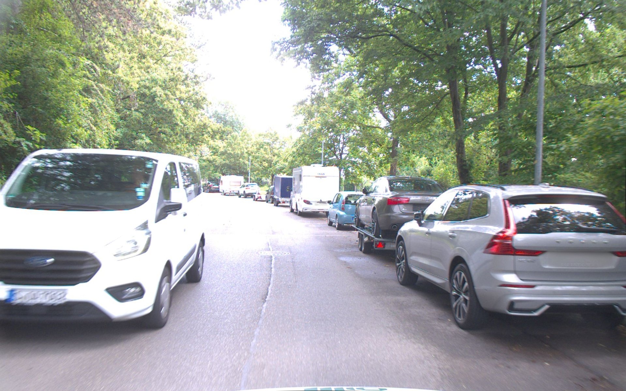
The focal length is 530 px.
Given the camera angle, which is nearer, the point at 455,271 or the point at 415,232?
the point at 455,271

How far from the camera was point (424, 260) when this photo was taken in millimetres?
7931

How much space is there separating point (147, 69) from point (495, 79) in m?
16.1

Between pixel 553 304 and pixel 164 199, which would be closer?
pixel 553 304

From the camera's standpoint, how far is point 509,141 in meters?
11.1

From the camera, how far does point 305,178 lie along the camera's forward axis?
2995 centimetres

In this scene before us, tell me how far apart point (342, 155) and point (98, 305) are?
38.2 m

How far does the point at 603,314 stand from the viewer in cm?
627

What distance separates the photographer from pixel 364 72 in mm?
18800

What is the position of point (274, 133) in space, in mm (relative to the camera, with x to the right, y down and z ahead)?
(-5224, -6734, 62726)

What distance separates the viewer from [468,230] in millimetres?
6273

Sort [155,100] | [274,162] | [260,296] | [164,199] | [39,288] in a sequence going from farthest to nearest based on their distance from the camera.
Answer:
[274,162], [155,100], [260,296], [164,199], [39,288]

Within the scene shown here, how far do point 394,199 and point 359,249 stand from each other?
9.68ft

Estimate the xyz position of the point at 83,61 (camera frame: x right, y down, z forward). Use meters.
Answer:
(-6.91, -3.69, 15.51)

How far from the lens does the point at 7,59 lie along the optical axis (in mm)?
14320

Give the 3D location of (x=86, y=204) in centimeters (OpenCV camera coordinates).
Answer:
(-265, 13, 602)

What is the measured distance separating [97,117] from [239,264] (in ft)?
31.2

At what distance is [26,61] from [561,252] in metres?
14.9

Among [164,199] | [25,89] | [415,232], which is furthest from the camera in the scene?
[25,89]

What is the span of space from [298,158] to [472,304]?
132ft

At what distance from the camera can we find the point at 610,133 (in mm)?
7033

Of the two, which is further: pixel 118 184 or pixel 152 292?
pixel 118 184

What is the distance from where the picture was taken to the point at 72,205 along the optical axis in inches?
233
